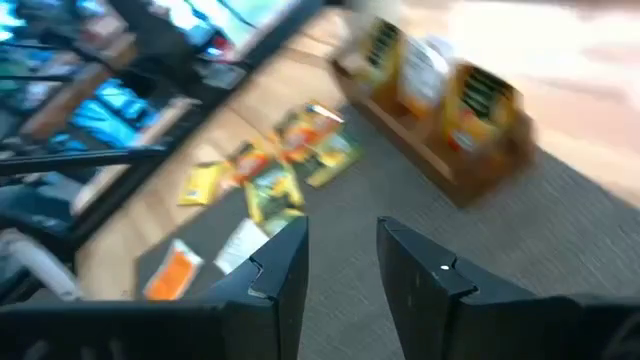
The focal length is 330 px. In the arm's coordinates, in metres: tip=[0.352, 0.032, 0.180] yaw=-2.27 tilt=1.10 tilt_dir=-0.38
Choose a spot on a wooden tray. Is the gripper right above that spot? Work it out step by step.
Wooden tray: pixel (465, 175)
Spot straight below the gripper: (464, 337)
Error right in the image ~ 0.036 m
Error up in the image ~ 0.108 m
Image right, in the arm's axes = (cos(yaw), sin(yaw)) = (cos(-2.27), sin(-2.27)) = (-0.644, -0.765)
Image up, in the arm's axes = (-sin(yaw), cos(yaw)) = (0.765, -0.644)
Move = error right * image right + error up * image up = 0.036 * (-0.644, -0.765) + 0.108 * (0.765, -0.644) = (0.059, -0.097) m
Goal = tip + move = (0.352, 0.032) + (0.059, -0.097) = (0.411, -0.065) m
Length of the move = sqrt(0.059**2 + (-0.097)**2) = 0.114 m
Lined up (within 0.02 m)? 0.114 >= 0.02, so no
